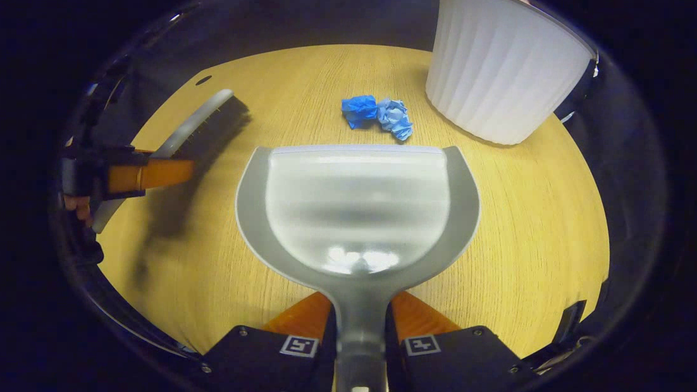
| range to point (327, 67) | 27.9 cm |
| estimated depth of the dustpan at (357, 211) | 16.2 cm |
| distance between the trash at (377, 115) and point (250, 71) | 33.4 cm |
| est. distance point (329, 210) to the dustpan at (357, 211) | 2.3 cm |
